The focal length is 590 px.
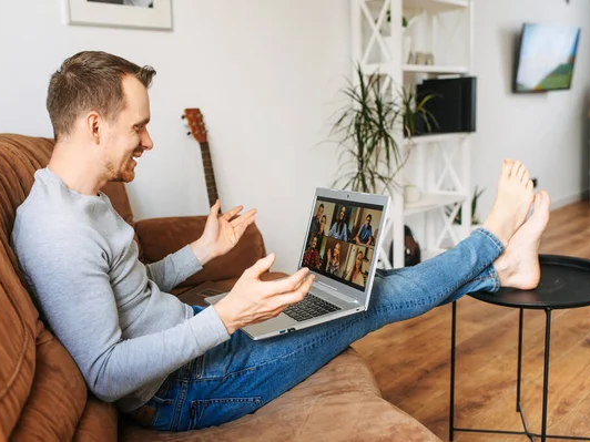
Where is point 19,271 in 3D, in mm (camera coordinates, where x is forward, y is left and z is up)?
(1060, 498, -92)

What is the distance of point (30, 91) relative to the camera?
2014mm

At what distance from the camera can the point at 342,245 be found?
1508 mm

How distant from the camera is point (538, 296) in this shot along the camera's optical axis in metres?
1.51

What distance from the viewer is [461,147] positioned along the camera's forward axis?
3680 millimetres

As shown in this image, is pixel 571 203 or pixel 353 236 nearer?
pixel 353 236

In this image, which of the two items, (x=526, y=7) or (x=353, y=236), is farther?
(x=526, y=7)

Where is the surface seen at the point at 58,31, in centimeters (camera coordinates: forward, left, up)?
(205, 83, 66)

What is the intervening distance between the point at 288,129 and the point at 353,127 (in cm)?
44

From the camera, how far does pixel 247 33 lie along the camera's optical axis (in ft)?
8.74

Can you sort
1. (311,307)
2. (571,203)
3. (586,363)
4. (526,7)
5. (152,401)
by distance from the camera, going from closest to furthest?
(152,401) < (311,307) < (586,363) < (526,7) < (571,203)

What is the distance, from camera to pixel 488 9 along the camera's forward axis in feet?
14.0

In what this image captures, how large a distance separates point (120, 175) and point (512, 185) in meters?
1.16

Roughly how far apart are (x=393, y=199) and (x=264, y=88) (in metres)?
0.93

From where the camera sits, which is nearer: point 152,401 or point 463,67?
point 152,401

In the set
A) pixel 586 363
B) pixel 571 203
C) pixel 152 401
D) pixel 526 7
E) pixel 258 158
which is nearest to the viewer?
pixel 152 401

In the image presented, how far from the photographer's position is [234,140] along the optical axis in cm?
270

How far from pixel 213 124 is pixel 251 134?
0.74 ft

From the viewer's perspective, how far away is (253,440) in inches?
43.5

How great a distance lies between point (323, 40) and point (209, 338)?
2.28 meters

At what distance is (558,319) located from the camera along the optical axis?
2.74 metres

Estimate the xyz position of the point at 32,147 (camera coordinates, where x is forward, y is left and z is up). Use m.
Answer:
(1.47, 0.66, 0.18)

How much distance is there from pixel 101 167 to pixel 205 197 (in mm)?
1438
